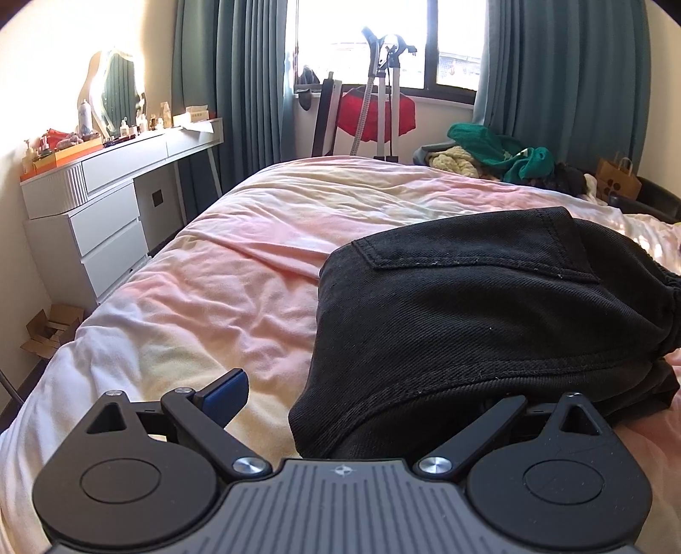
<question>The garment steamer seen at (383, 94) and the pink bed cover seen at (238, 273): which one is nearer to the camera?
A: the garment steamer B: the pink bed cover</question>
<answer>B</answer>
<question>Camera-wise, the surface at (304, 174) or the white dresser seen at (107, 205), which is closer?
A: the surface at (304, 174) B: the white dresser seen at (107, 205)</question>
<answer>A</answer>
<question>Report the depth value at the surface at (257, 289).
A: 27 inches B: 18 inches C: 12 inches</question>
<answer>C</answer>
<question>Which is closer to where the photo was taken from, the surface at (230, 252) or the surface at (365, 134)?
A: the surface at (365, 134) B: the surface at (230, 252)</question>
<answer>B</answer>
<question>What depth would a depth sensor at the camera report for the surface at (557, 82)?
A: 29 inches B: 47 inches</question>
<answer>B</answer>
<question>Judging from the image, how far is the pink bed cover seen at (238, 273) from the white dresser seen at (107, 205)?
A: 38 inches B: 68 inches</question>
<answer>A</answer>
